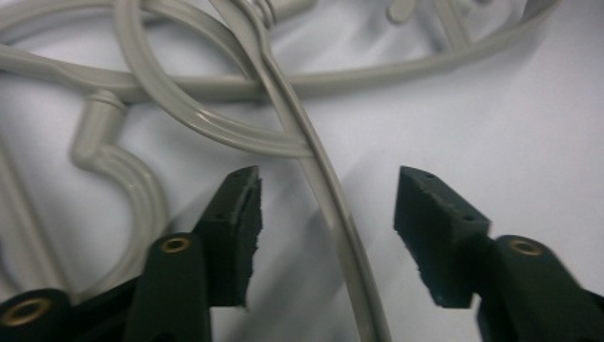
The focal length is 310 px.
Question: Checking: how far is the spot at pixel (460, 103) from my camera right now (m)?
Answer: ~0.16 m

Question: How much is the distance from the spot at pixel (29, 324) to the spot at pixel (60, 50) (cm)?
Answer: ~13 cm

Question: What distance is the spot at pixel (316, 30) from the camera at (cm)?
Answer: ~16 cm

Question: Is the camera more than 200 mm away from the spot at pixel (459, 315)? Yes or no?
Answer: no

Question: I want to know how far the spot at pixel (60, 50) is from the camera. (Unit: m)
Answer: ~0.14 m

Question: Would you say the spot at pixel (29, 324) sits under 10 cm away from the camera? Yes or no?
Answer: yes

